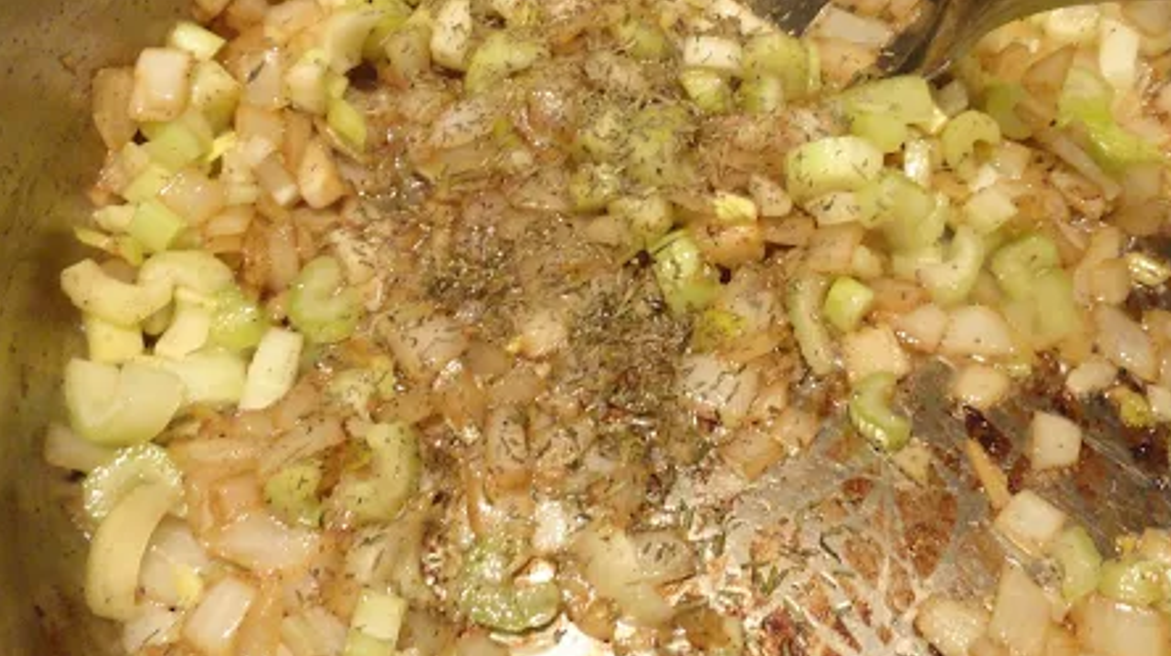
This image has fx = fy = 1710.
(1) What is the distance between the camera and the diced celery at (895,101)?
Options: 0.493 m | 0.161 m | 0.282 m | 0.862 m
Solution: 0.282 m
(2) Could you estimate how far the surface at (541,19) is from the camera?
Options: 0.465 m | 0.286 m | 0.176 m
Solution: 0.286 m
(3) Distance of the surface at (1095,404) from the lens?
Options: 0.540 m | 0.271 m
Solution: 0.271 m
